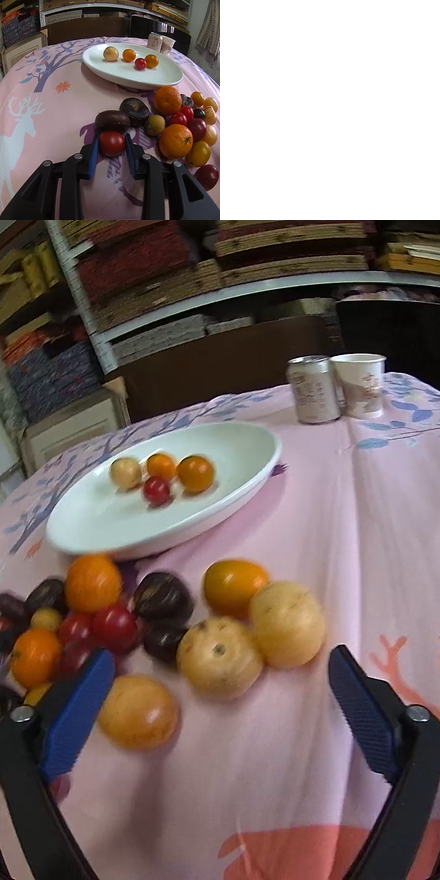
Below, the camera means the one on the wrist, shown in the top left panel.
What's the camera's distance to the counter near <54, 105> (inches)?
Roughly 6.2 in
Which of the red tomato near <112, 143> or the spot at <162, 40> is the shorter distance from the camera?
The red tomato near <112, 143>
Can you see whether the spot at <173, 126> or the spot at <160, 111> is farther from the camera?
The spot at <160, 111>
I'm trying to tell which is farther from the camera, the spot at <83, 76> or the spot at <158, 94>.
The spot at <83, 76>
